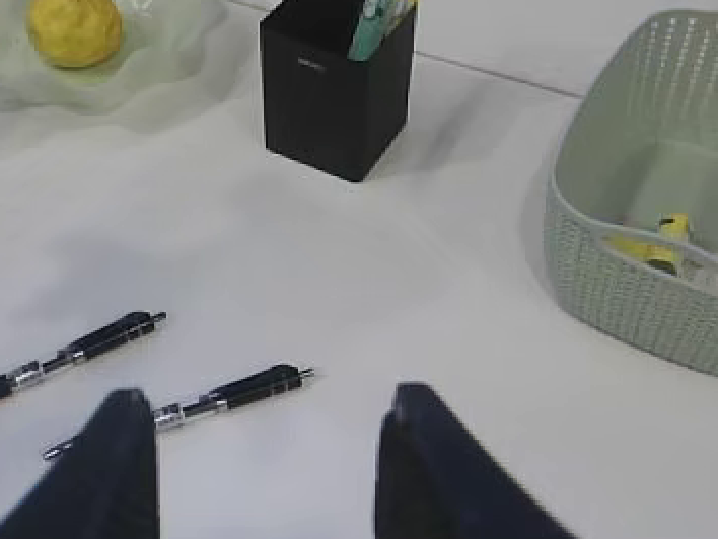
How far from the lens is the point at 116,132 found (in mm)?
678

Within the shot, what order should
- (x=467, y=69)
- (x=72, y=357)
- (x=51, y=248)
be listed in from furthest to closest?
1. (x=467, y=69)
2. (x=51, y=248)
3. (x=72, y=357)

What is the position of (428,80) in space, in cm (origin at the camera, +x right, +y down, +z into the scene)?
(5.1, -13.8, 72.2)

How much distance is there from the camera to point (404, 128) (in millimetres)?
686

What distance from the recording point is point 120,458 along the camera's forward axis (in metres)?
0.097

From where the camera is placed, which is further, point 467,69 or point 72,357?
point 467,69

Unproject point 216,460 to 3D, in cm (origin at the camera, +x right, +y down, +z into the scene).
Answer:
(-7.4, 9.8, 51.4)

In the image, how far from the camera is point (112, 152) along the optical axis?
2.178ft

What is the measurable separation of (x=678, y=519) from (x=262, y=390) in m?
0.212

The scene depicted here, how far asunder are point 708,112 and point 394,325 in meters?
0.256

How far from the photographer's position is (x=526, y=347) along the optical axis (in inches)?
22.35

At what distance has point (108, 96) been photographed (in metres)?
0.687

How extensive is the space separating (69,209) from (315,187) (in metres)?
0.160

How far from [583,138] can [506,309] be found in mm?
109

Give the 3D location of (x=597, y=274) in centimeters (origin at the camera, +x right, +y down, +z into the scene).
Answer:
(12.2, 0.2, 53.0)

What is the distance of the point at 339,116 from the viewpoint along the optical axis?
0.611 m

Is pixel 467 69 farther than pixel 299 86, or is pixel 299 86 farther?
pixel 467 69

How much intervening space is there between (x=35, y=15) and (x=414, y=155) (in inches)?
11.28

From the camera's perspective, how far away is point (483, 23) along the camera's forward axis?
0.767m

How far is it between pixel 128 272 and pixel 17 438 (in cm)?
12.3

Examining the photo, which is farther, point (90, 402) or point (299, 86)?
point (299, 86)

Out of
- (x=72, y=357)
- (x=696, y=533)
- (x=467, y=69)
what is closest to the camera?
(x=696, y=533)

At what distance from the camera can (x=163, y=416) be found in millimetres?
522
